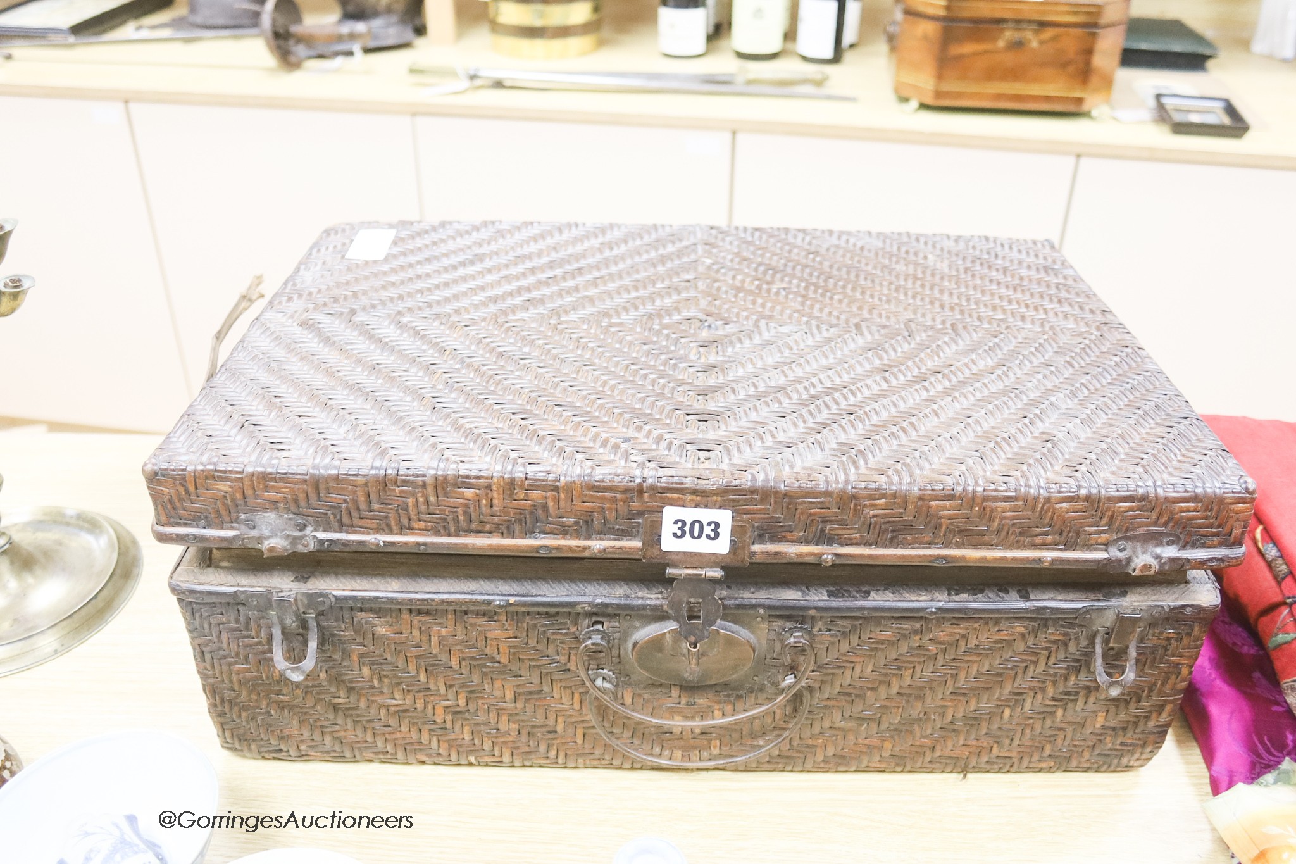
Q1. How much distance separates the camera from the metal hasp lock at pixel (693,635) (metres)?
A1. around 0.815 m

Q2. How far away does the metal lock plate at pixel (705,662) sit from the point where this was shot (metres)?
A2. around 0.830 m

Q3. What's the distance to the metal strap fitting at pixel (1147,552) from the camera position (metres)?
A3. around 0.798 m

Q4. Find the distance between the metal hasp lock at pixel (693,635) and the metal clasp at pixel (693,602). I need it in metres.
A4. around 0.018 m

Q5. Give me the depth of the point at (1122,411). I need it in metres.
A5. around 0.846 m

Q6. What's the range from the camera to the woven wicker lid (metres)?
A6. around 0.841 m

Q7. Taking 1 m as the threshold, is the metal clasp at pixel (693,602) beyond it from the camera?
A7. nope

